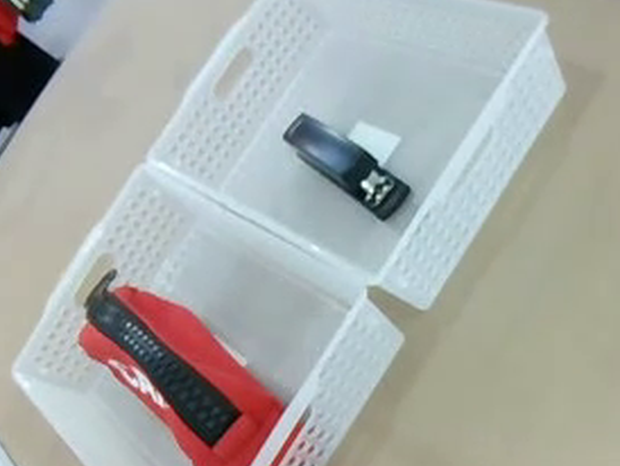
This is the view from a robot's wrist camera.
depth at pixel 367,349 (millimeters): 517
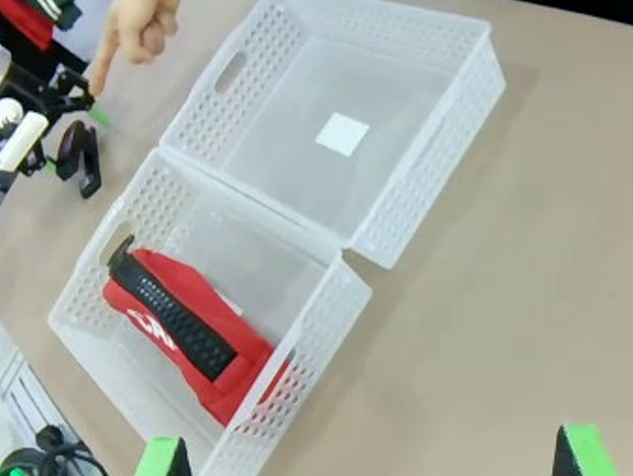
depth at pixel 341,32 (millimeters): 684
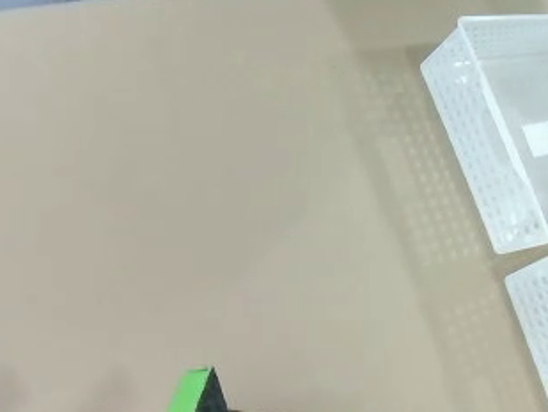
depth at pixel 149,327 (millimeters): 410
